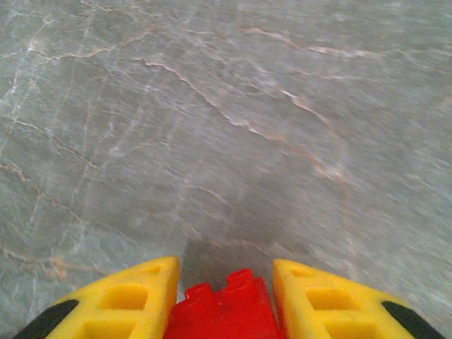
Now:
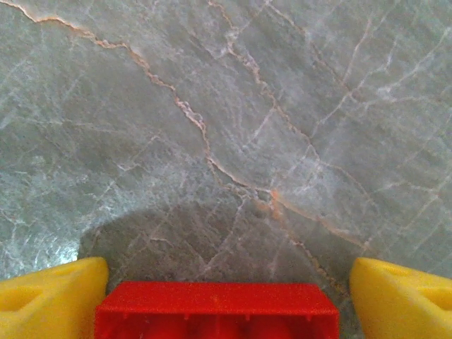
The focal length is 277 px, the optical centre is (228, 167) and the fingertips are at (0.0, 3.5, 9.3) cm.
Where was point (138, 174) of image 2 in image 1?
out of view
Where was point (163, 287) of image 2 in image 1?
out of view
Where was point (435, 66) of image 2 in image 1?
[146, 116]
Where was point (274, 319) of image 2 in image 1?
out of view
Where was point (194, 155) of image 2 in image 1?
out of view
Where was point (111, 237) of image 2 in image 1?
out of view
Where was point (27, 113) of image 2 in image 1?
out of view
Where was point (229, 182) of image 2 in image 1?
[22, 263]
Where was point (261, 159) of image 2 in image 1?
[40, 236]
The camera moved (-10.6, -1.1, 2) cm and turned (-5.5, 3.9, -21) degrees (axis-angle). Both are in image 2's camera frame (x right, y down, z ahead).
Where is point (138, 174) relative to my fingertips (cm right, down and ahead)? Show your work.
Match in image 1: out of view, so can't triangulate
Estimated depth ~ 9.6 cm
Right of the camera = (x - centre x) * depth / focal length = (138 - 228) * 9.6 / 277 = -3.1 cm
Down from the camera = (y - centre y) * depth / focal length = (174 - 167) * 9.6 / 277 = 0.2 cm
From the fingertips = (right, down, depth) - fingertips = (-3.1, 0.2, 9.6) - (0.0, 3.5, 9.3) = (-3.1, -3.3, 0.3) cm
Would closing now pinch that exact spot? no
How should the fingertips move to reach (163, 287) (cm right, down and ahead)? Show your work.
Match in image 1: out of view, so can't triangulate
Estimated depth ~ 8.6 cm
Right of the camera = (x - centre x) * depth / focal length = (163 - 228) * 8.6 / 277 = -2.0 cm
Down from the camera = (y - centre y) * depth / focal length = (287 - 167) * 8.6 / 277 = 3.7 cm
From the fingertips = (right, down, depth) - fingertips = (-2.0, 3.7, 8.6) - (0.0, 3.5, 9.3) = (-2.0, 0.2, -0.7) cm
Would closing now pinch that exact spot? maybe
